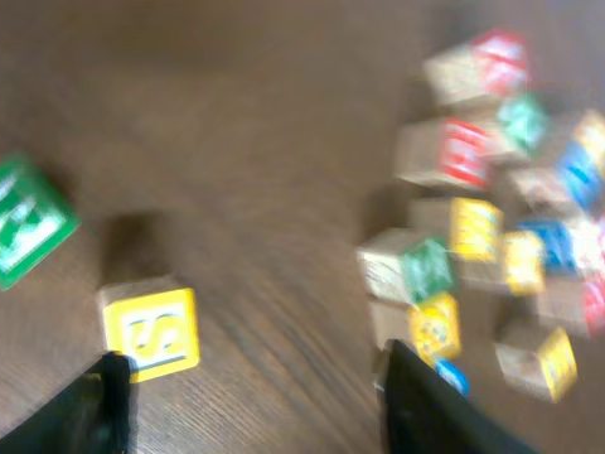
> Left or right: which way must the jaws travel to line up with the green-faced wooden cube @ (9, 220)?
left
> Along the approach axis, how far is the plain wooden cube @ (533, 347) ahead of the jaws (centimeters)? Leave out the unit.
13.2
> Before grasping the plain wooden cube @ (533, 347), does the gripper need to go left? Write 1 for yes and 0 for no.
0
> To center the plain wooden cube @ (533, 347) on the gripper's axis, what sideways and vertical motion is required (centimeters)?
18.8 right / 11.3 down
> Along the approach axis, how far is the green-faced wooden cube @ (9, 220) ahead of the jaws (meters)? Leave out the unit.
0.046
